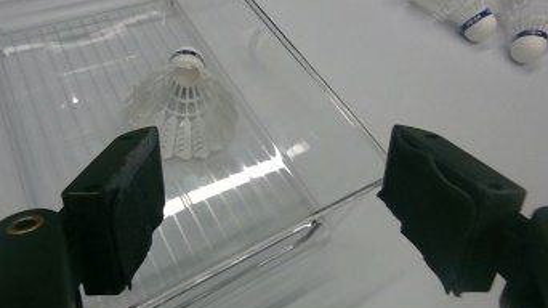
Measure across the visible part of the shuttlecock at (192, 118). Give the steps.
True size ≈ 6.7 cm
Opposite edges: (152, 75), (222, 150)
Size in the image = √((222 − 152)² + (150 − 75)²) = 103 px
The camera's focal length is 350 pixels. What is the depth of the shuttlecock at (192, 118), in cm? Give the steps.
Depth = focal length × true size / size in the image = 350 × 6.7 / 103 = 22.8 cm
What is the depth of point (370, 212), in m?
0.22
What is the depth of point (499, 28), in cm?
35.4
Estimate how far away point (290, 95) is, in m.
0.27
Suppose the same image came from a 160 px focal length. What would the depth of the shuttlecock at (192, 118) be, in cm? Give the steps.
Depth = focal length × true size / size in the image = 160 × 6.7 / 103 = 10.4 cm
